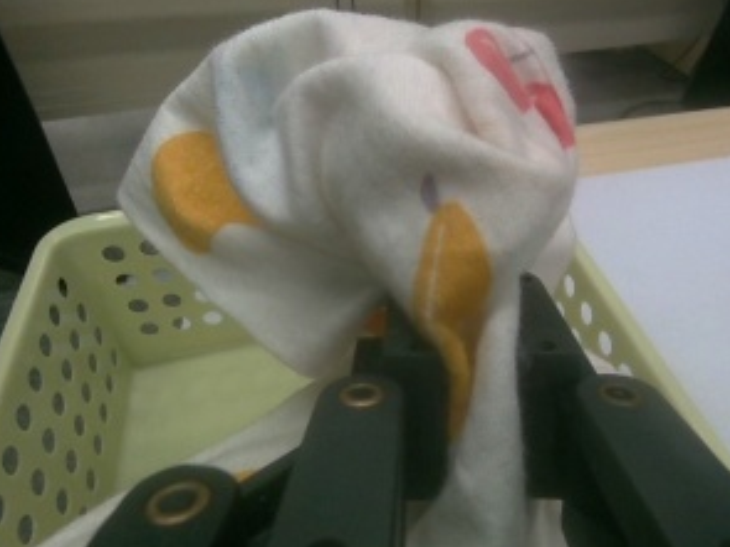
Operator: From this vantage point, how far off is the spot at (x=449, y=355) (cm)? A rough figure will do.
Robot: Approximately 8 cm.
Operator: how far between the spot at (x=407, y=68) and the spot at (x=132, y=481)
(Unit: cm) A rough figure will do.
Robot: Approximately 22 cm.
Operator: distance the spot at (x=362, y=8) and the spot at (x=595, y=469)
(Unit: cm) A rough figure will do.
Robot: Approximately 143 cm.
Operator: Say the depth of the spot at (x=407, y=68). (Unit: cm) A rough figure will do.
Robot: Approximately 9 cm.
